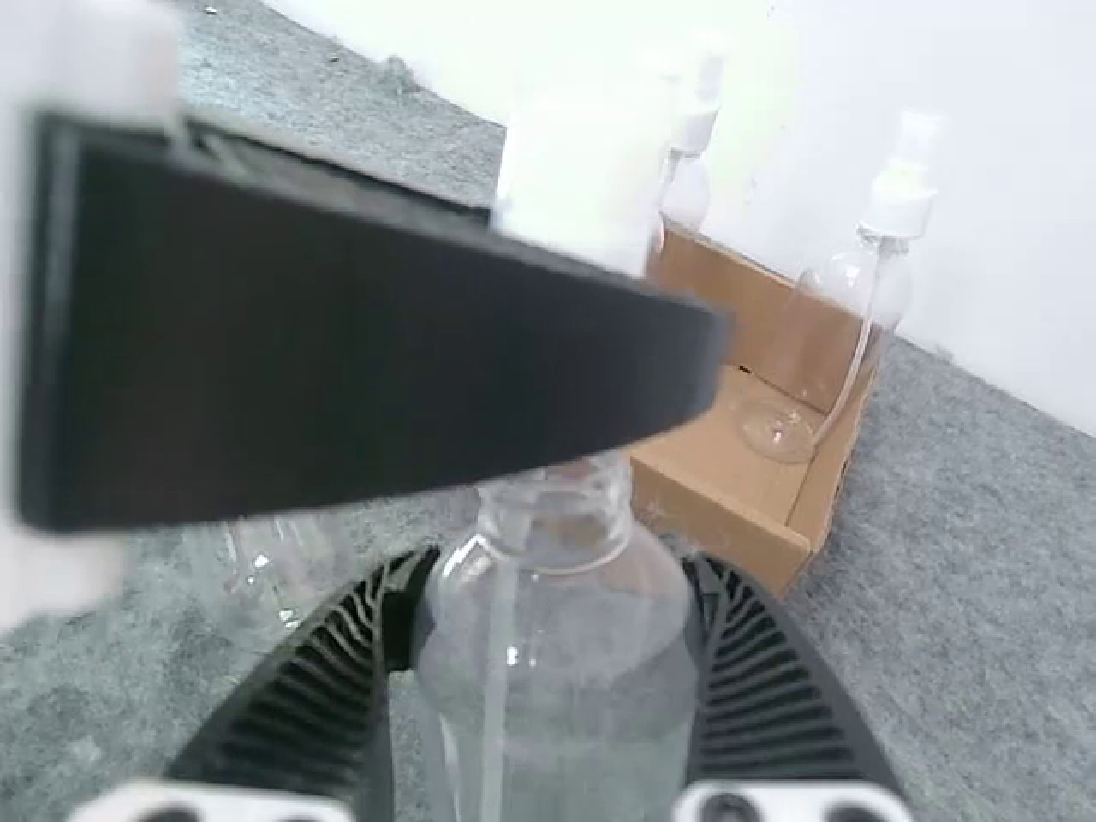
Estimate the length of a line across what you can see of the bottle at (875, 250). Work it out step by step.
True size ≈ 14.0 cm
Opposite edges: (765, 455), (936, 140)
Size in pixels = √((936 − 765)² + (455 − 140)²) = 358 px
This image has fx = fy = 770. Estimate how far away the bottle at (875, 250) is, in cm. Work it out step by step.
Distance = focal length × true size / size in pixels = 770 × 14.0 / 358 = 30.1 cm
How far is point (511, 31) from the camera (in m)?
0.506
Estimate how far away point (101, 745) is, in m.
0.197
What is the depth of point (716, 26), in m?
0.437
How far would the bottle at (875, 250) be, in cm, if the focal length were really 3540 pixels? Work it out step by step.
Distance = focal length × true size / size in pixels = 3540 × 14.0 / 358 = 138.4 cm
